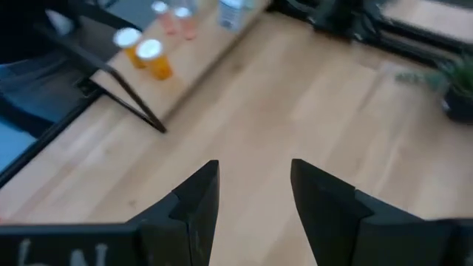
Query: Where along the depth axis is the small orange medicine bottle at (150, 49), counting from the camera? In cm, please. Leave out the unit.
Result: 42
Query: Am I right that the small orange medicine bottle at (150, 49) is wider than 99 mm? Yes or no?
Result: no
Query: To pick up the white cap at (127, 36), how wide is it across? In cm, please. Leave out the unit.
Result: 5
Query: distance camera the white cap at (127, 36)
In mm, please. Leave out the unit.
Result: 430
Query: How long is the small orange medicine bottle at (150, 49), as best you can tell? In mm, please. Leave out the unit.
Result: 74
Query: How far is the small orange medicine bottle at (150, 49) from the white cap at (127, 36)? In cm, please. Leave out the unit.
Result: 5
